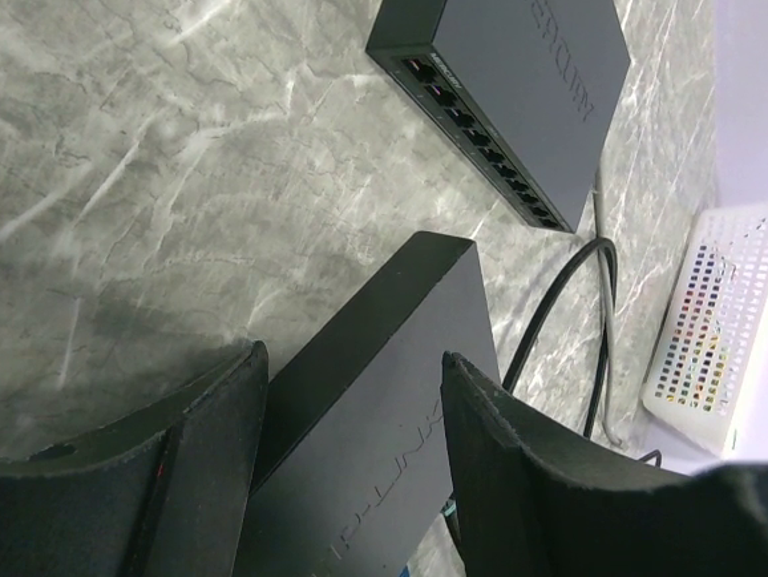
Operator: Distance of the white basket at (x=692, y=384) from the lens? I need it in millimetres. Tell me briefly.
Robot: The white basket at (x=692, y=384) appears at a camera distance of 620 mm.
